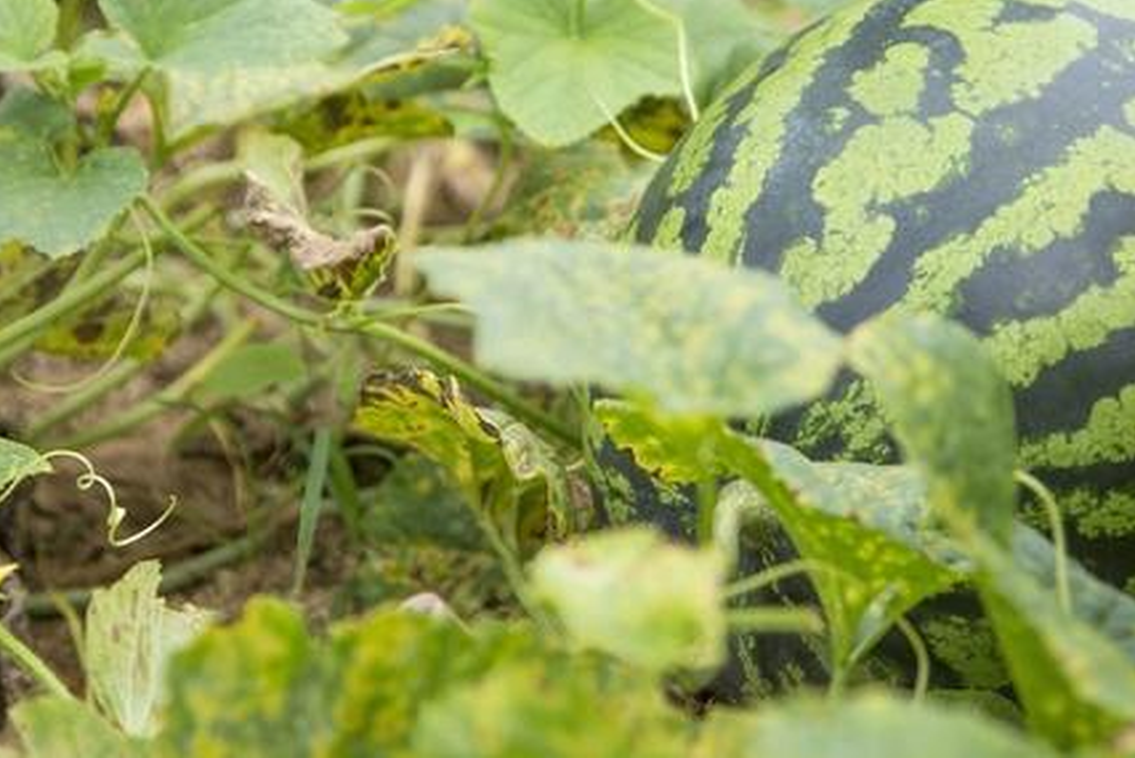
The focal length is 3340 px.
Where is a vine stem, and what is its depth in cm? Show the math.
Location: (354, 325)
Edge pixels: (136, 203), (572, 437)
Span in the image = √((572 − 136)² + (437 − 203)²) = 495 px
Actual span ≈ 16.7 cm
Depth = focal length × actual span ÷ span in the image = 3340 × 16.7 ÷ 495 = 112.7 cm
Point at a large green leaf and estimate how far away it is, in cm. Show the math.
Location: (639, 325)
Edge pixels: (421, 267), (835, 363)
Span in the image = √((835 − 421)² + (363 − 267)²) = 425 px
Actual span ≈ 10.3 cm
Depth = focal length × actual span ÷ span in the image = 3340 × 10.3 ÷ 425 = 80.9 cm
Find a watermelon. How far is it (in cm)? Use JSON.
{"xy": [1024, 219], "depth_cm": 100.4}
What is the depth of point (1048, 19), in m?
1.064
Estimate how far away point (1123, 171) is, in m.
1.015
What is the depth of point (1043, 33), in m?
1.058
